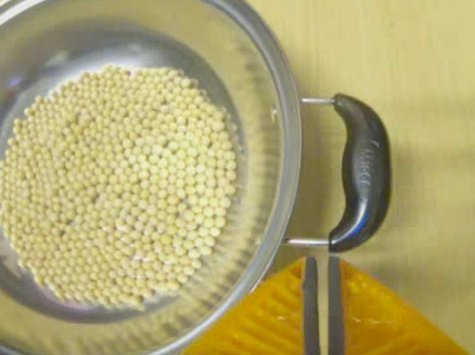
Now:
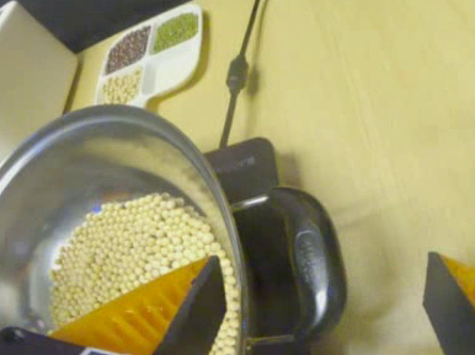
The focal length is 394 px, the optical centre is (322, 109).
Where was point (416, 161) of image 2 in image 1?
hidden
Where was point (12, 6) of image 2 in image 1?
out of view
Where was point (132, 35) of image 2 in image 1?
out of view
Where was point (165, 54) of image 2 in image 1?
out of view
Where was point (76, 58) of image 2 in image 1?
out of view
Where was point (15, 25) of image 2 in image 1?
out of view
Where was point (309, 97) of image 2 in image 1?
out of view
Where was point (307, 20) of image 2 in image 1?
out of view
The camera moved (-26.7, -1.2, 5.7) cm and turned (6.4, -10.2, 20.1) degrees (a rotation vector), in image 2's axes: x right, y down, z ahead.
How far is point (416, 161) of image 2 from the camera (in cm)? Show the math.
Same point in image 1: hidden, so can't triangulate
Depth by eye ≈ 29.0 cm
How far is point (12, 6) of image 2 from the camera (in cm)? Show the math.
Same point in image 1: out of view, so can't triangulate
Depth by eye ≈ 37.2 cm
